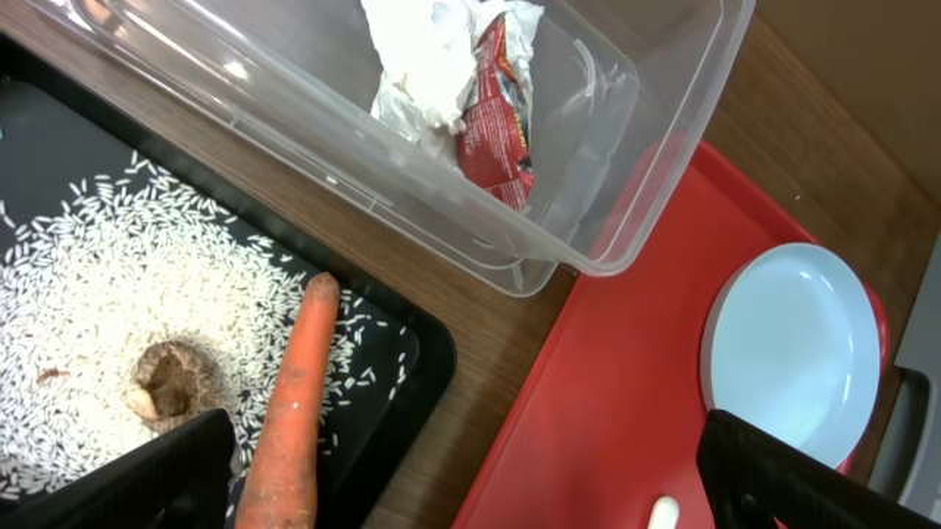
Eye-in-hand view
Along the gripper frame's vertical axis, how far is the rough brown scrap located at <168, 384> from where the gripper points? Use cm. 7.3 centimetres down
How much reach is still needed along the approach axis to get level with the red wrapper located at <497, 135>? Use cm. approximately 17.9 centimetres
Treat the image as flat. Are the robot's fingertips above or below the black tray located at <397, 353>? below
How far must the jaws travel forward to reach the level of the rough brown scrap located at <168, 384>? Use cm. approximately 10.1 centimetres
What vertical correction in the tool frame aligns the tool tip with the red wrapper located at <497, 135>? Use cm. 2.4 centimetres up
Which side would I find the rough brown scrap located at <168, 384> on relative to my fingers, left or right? left
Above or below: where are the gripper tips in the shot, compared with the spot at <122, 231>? below
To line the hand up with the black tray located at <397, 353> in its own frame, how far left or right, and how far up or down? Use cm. 4.3 centimetres left, 9.7 centimetres down
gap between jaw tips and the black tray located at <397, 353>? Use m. approximately 0.191 metres
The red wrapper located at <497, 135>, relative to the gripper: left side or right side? right
